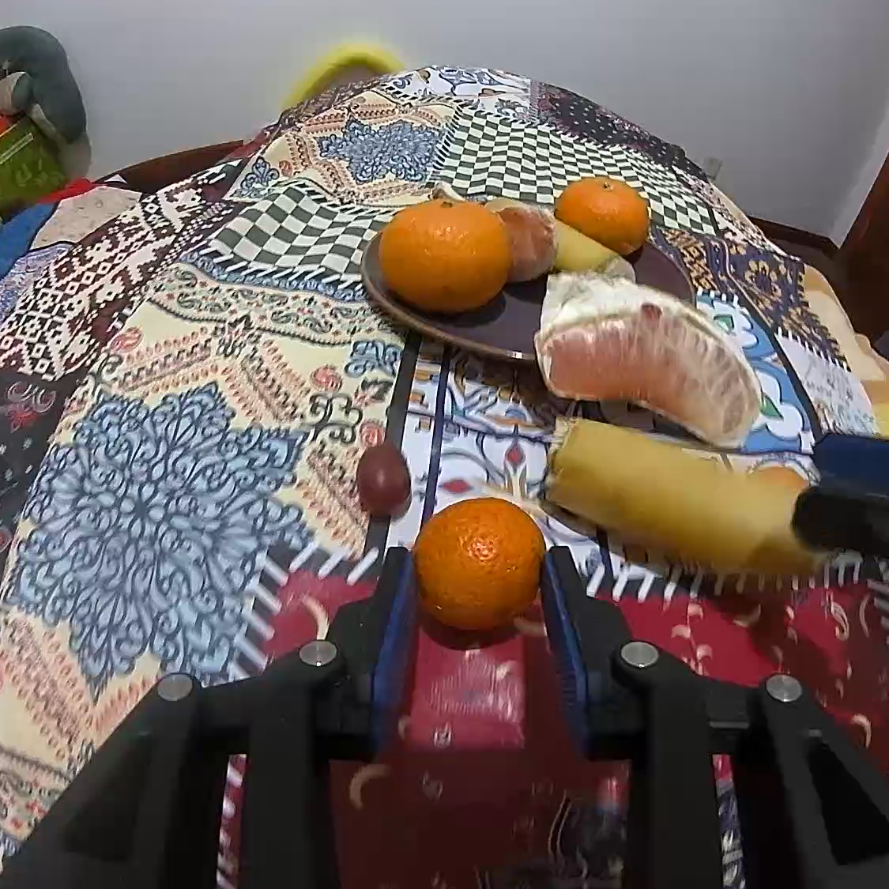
<question>To tow the dark grape @ column 384, row 477 farther from the pomelo wedge, which way should the robot drag it, right or left?</question>
<answer>left</answer>
<question>After rotating the photo 90 degrees counterclockwise, is the dark grape @ column 384, row 477 lower or higher than the pomelo wedge?</question>
<answer>lower</answer>
